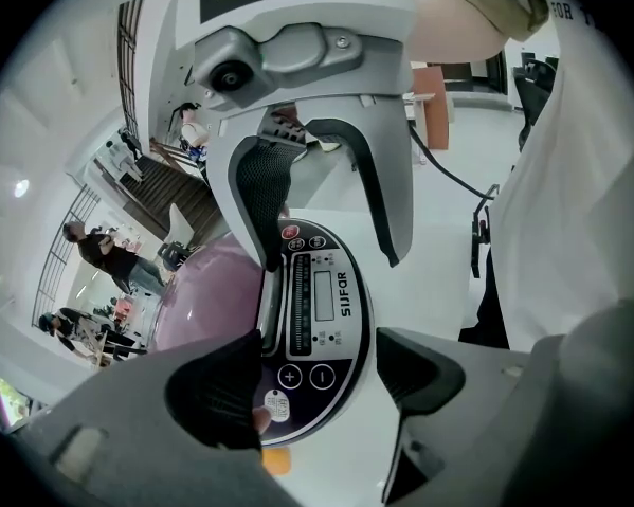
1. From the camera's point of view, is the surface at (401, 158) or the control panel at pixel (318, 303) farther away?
The control panel at pixel (318, 303)
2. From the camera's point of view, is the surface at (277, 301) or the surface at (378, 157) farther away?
The surface at (277, 301)
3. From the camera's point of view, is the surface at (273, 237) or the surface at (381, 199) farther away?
The surface at (273, 237)
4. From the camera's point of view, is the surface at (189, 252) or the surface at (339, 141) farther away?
The surface at (189, 252)
